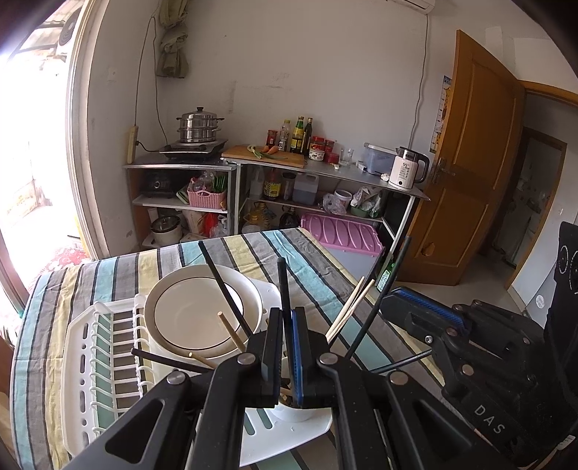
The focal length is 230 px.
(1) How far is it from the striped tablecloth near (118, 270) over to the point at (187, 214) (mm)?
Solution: 1226
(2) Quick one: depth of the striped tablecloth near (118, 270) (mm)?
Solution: 367
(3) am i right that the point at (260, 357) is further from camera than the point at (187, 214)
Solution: no
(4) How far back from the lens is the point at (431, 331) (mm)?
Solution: 99
